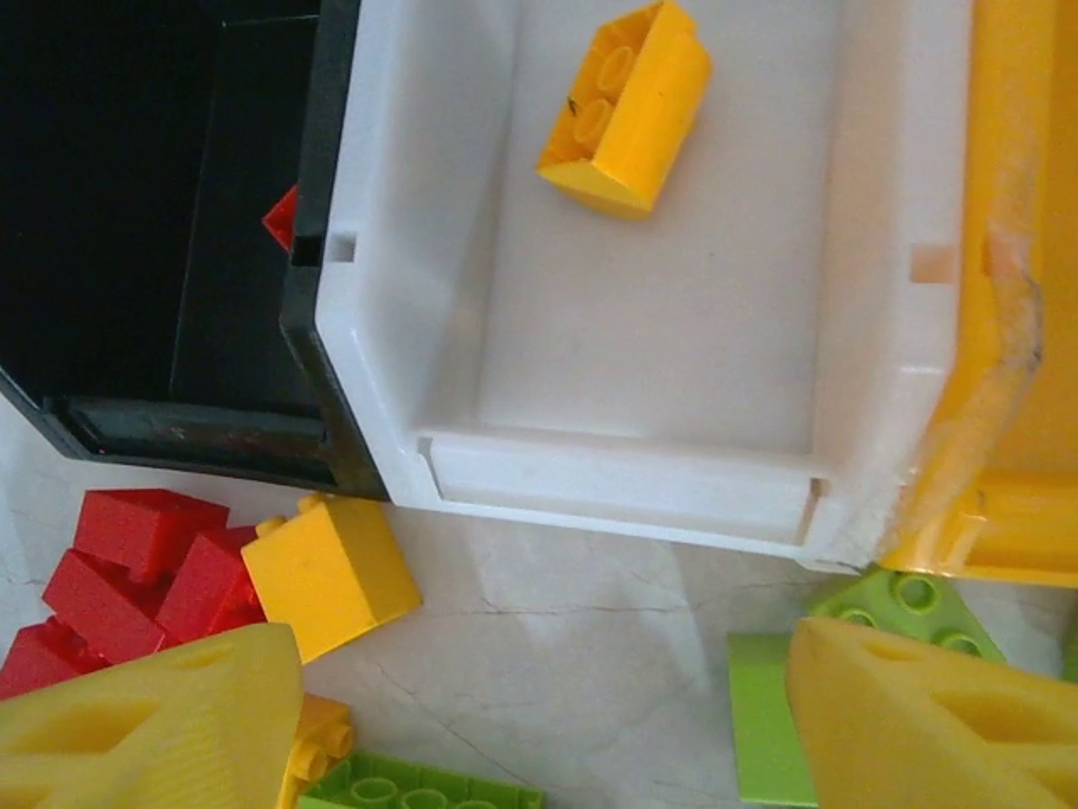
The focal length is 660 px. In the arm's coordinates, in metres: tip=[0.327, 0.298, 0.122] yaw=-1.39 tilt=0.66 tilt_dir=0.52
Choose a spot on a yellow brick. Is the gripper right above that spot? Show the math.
Yellow brick: pixel (327, 568)
Going straight down, the gripper lands at: (631, 579)
Error right in the picture ≈ -0.081 m
Error up in the picture ≈ 0.005 m
Picture right, in the arm's axes = (cos(yaw), sin(yaw)) = (cos(-1.39), sin(-1.39)) = (0.180, -0.984)
Picture up, in the arm's axes = (-sin(yaw), cos(yaw)) = (0.984, 0.180)
Move = error right · picture right + error up · picture up = -0.081 · (0.180, -0.984) + 0.005 · (0.984, 0.180) = (-0.010, 0.081) m
New position = tip + move = (0.327, 0.298) + (-0.010, 0.081) = (0.317, 0.379) m
Length of the move = √((-0.010)² + 0.081²) = 0.082 m
Lined up (within 0.02 m)? 0.082 ≥ 0.02, so no
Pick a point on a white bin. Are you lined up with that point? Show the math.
White bin: pixel (713, 371)
Going straight down, the gripper lands at: (631, 579)
Error right in the picture ≈ 0.027 m
Error up in the picture ≈ 0.060 m
Picture right, in the arm's axes = (cos(yaw), sin(yaw)) = (cos(-1.39), sin(-1.39)) = (0.180, -0.984)
Picture up, in the arm's axes = (-sin(yaw), cos(yaw)) = (0.984, 0.180)
Move = error right · picture right + error up · picture up = 0.027 · (0.180, -0.984) + 0.060 · (0.984, 0.180) = (0.064, -0.016) m
New position = tip + move = (0.327, 0.298) + (0.064, -0.016) = (0.391, 0.282) m
Length of the move = √(0.064² + (-0.016)²) = 0.066 m
Lined up (within 0.02 m)? 0.066 ≥ 0.02, so no
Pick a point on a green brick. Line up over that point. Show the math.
Green brick: pixel (915, 605)
Going straight down, the gripper lands at: (631, 579)
Error right in the picture ≈ 0.070 m
Error up in the picture ≈ -0.004 m
Picture right, in the arm's axes = (cos(yaw), sin(yaw)) = (cos(-1.39), sin(-1.39)) = (0.180, -0.984)
Picture up, in the arm's axes = (-sin(yaw), cos(yaw)) = (0.984, 0.180)
Move = error right · picture right + error up · picture up = 0.070 · (0.180, -0.984) + (-0.004) · (0.984, 0.180) = (0.009, -0.070) m
New position = tip + move = (0.327, 0.298) + (0.009, -0.070) = (0.336, 0.228) m
Length of the move = √(0.009² + (-0.070)²) = 0.071 m
Lined up to begin with (within 0.02 m)? 0.071 ≥ 0.02, so no
